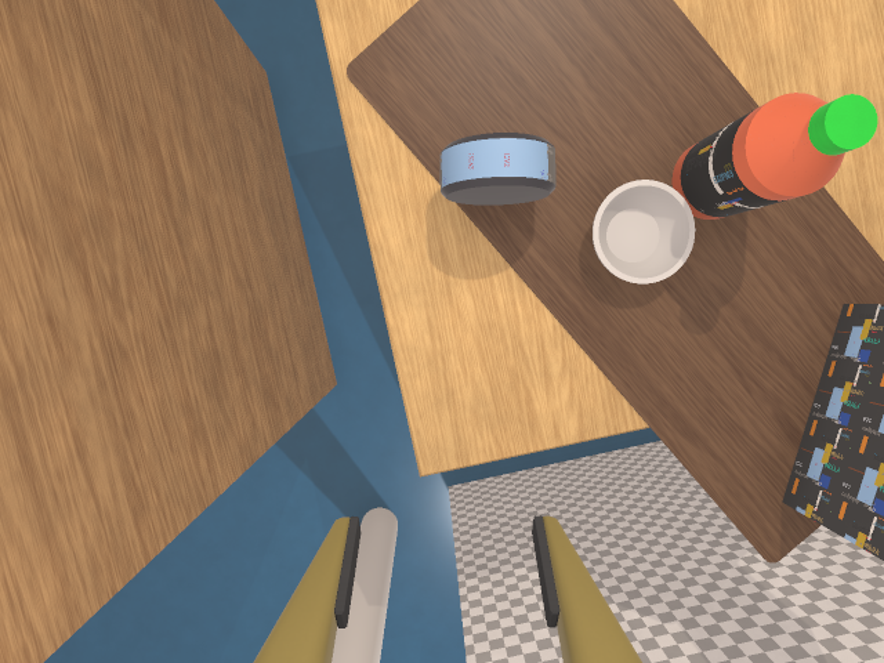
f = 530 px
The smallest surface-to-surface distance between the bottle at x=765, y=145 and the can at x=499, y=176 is 108 millimeters.
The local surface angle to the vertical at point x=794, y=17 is 90°.
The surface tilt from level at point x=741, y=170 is 90°.
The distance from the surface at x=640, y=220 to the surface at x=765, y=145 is 118 millimeters.
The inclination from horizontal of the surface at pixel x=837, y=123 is 0°.
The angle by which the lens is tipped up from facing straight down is 4°.
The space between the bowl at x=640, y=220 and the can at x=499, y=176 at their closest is 42 millimeters.
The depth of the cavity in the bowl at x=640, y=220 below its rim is 23 millimeters.
